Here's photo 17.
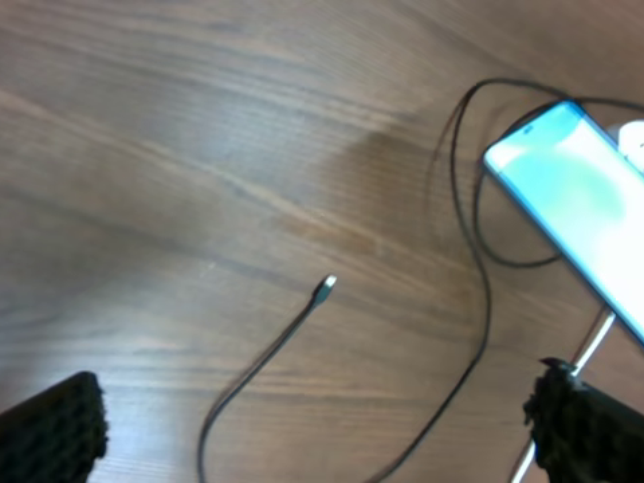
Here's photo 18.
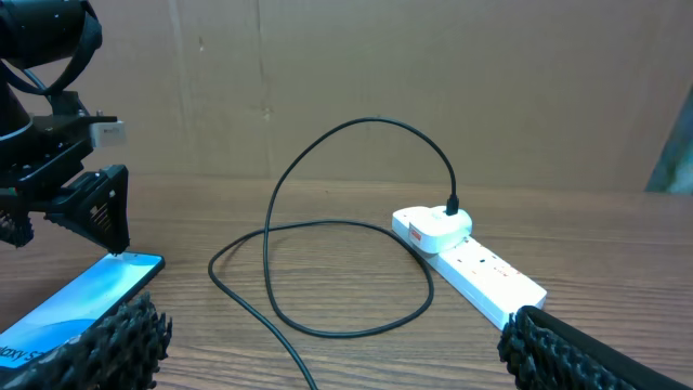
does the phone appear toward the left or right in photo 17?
right

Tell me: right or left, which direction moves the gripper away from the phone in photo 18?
right

